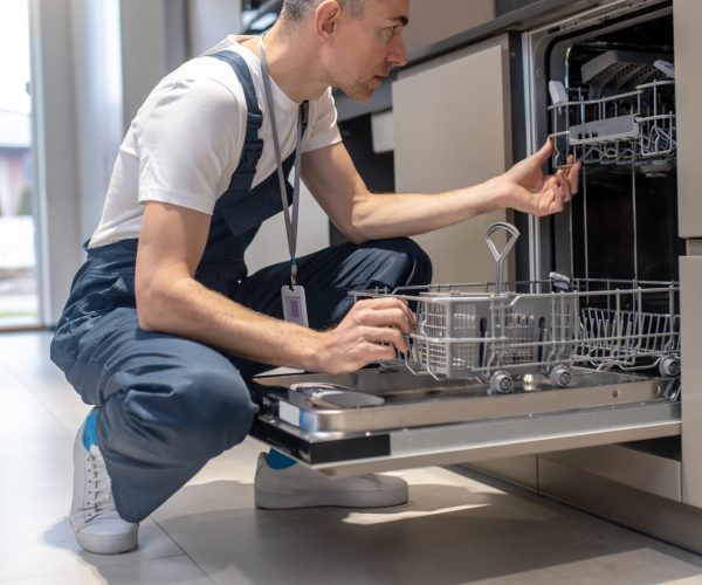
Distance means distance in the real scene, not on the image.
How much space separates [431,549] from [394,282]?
0.45 metres

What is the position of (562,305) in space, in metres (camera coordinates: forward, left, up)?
(1.25, -0.28, -0.02)

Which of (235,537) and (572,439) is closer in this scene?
(572,439)

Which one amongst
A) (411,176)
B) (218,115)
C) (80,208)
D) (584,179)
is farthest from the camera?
(80,208)

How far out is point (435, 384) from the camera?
1419 mm

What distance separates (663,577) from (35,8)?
16.6 feet

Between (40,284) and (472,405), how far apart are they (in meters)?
4.77

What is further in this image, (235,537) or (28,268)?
(28,268)

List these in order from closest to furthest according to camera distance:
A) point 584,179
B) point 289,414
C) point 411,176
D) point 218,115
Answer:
point 289,414, point 218,115, point 584,179, point 411,176

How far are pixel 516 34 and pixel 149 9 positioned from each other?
304cm

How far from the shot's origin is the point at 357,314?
47.3 inches

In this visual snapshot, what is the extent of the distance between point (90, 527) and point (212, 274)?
18.1 inches

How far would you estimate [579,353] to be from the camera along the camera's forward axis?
155 cm

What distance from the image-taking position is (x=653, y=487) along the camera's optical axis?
1.35 meters

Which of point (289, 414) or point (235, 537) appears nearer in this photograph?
point (289, 414)

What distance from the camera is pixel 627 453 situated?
1391 millimetres

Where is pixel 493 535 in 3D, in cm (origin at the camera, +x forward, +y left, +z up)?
(149, -22, -38)

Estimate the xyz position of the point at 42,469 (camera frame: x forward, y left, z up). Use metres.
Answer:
(2.00, 0.65, -0.37)

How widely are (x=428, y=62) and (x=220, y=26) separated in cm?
218

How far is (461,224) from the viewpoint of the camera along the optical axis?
1.83 metres

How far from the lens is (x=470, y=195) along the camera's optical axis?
64.4 inches

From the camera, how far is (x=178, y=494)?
5.81 feet

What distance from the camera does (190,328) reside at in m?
1.33
